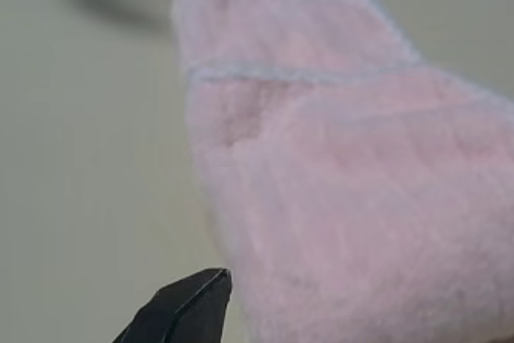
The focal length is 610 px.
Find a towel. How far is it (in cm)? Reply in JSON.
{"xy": [399, 209], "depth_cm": 19.0}
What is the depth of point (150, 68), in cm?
29.7
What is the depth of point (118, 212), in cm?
23.1
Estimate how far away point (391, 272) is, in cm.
17.6
